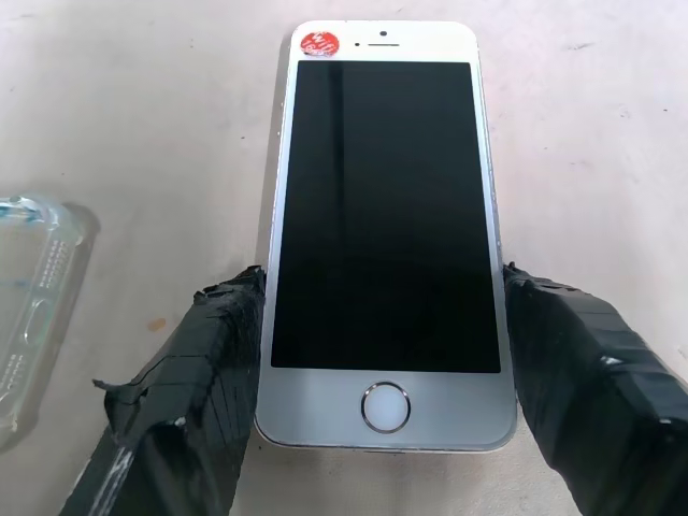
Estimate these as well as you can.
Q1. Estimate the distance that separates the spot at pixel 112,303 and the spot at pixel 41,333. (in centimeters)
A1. 1.7 cm.

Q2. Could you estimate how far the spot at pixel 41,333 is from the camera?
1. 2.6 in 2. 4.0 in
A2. 2

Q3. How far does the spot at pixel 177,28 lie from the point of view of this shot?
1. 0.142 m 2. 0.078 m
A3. 1

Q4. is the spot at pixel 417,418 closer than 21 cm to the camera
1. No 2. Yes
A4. 2

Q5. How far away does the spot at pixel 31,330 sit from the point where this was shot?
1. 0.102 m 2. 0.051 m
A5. 1

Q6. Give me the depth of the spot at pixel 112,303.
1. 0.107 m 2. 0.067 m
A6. 1

